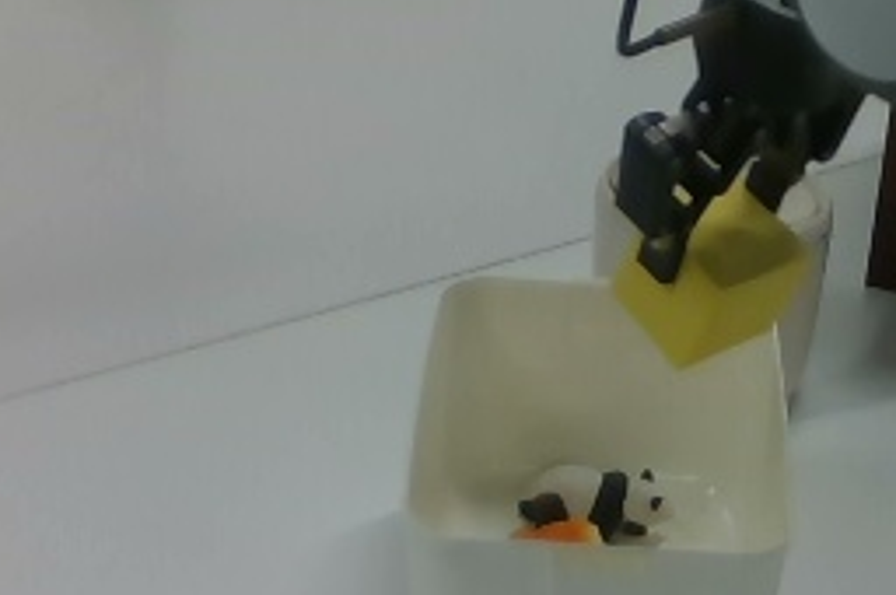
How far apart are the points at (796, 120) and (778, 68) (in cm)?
6.1
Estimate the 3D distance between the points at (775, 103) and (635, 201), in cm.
8.6
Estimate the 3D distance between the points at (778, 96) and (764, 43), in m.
0.028
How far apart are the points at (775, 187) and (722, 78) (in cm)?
11.7
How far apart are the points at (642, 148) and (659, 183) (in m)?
0.017
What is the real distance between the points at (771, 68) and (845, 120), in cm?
11.5
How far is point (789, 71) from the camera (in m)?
0.903
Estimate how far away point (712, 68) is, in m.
0.918
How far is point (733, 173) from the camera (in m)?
0.959
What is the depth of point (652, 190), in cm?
93.6
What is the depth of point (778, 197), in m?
1.025
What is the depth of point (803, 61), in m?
0.898
